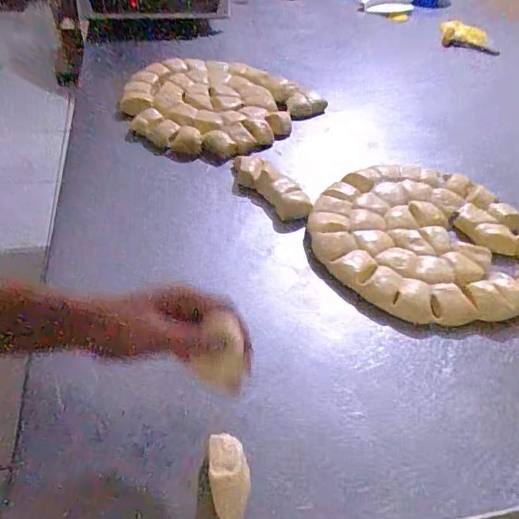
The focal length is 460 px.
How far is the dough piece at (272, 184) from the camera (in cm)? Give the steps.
Opposite edges: (235, 158), (307, 216)
True span ≈ 13.1 cm
Span in pixels = √((307 − 235)² + (216 − 158)²) = 92 px
Distance from the camera = focal length × true span ÷ span in pixels = 460 × 13.1 ÷ 92 = 65.5 cm
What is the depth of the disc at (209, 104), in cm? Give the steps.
Opposite edges: (121, 96), (324, 111)
True span ≈ 34.5 cm
Span in pixels = √((324 − 121)² + (111 − 96)²) = 204 px
Distance from the camera = focal length × true span ÷ span in pixels = 460 × 34.5 ÷ 204 = 77.8 cm
